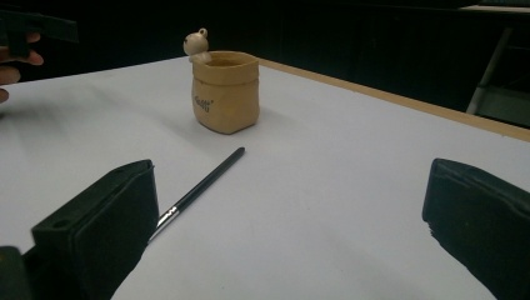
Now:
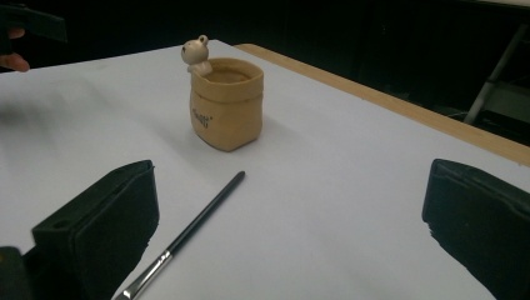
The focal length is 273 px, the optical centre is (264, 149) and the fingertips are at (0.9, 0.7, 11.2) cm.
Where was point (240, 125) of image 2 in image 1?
[239, 107]
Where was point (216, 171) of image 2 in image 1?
[218, 149]
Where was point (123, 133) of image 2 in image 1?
[130, 124]
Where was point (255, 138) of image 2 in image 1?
[254, 123]
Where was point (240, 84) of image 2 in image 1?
[237, 67]
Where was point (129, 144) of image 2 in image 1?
[136, 132]
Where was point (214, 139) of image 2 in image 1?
[215, 122]
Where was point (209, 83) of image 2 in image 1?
[209, 67]
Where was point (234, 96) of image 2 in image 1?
[232, 79]
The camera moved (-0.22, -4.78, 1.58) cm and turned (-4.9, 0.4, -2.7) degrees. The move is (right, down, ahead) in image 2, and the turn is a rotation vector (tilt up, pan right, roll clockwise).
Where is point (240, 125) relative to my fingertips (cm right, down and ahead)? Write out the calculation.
In image 1: (239, 107)
Lens distortion: small
Without the rotation = (239, 107) rotated by (4.9, -0.4, 2.7) degrees = (239, 81)
Disparity in y = 81 - 125 = -44 px
Pixels from centre = 81 - 149 = -68 px
Depth = (focal length * move down - pixels from centre * move ahead) / disparity = (273 * (-4.78) - (-68) * 1.58) / (-44) = (-1304.94 - (-107.44)) / (-44) = -1197.5 / (-44) = 27.2 cm
Right of the camera = (x - centre x) * depth / focal length = (240 - 264) * 27.2 / 273 = -2.4 cm
Down from the camera = (y - centre y) * depth / focal length = (125 - 149) * 27.2 / 273 = -2.4 cm
Offset = (right, down, depth) - fingertips = (-2.4, -2.4, 27.2) - (0.9, 0.7, 11.2) = (-3.3, -3.1, 16.0) cm
If I closed now, would that point be between the fingertips? no
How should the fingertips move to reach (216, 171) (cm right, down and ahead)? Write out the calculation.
In image 1: (218, 149)
Lens distortion: small
Without the rotation = (218, 149) rotated by (4.9, -0.4, 2.7) degrees = (216, 123)
Disparity in y = 123 - 171 = -48 px
Pixels from centre = 123 - 149 = -26 px
Depth = (focal length * move down - pixels from centre * move ahead) / disparity = (273 * (-4.78) - (-26) * 1.58) / (-48) = (-1304.94 - (-41.08)) / (-48) = -1263.86 / (-48) = 26.3 cm
Right of the camera = (x - centre x) * depth / focal length = (216 - 264) * 26.3 / 273 = -4.6 cm
Down from the camera = (y - centre y) * depth / focal length = (171 - 149) * 26.3 / 273 = 2.1 cm
Offset = (right, down, depth) - fingertips = (-4.6, 2.1, 26.3) - (0.9, 0.7, 11.2) = (-5.5, 1.4, 15.1) cm
If I closed now, would that point be between the fingertips? no
